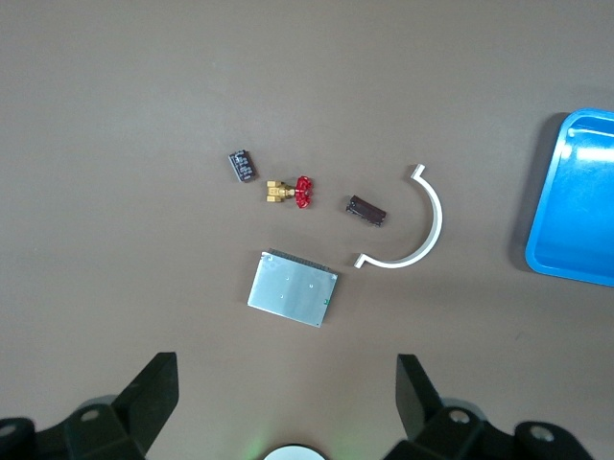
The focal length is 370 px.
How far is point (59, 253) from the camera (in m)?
0.670
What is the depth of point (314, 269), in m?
0.614
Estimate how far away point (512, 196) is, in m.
0.616
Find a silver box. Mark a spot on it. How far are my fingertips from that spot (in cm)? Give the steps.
Where the fingertips would meet: pixel (286, 374), depth ≈ 16.4 cm
Silver box: pixel (293, 287), depth ≈ 62.1 cm
Ahead = object depth − fingertip depth = 62.1 − 16.4 = 45.7 cm
Right of the fingertips ≈ -1.8 cm
Down from the fingertips ≈ 2.8 cm
Distance = √(ahead² + right² + down²) = √(45.7² + (-1.8)² + 2.8²) = 45.8 cm
